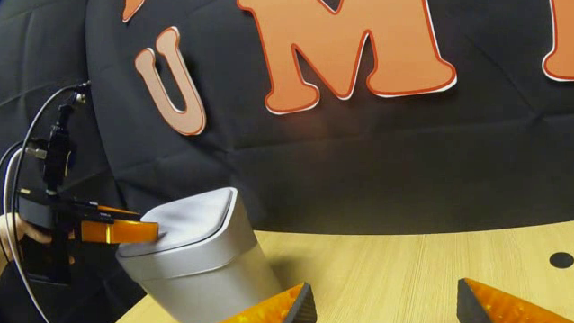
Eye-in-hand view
Assess if the spot at pixel (277,86) is at a larger distance from the camera than the spot at pixel (272,306). Answer yes or no.
Yes
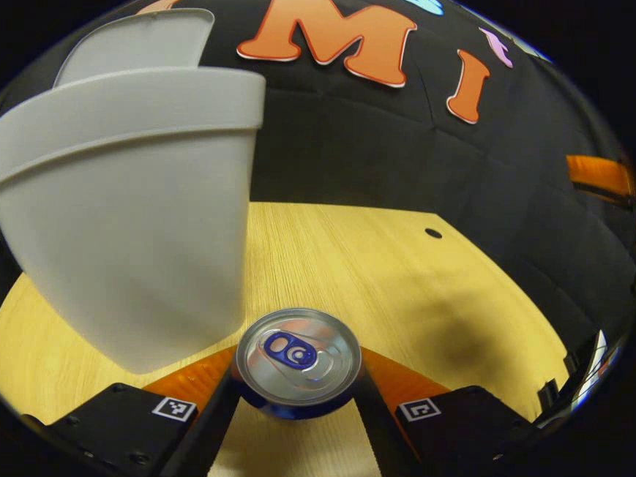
Assess if the pop can @ (298,361) is at a larger distance from the camera than the spot at pixel (249,161). Answer yes or no.
No
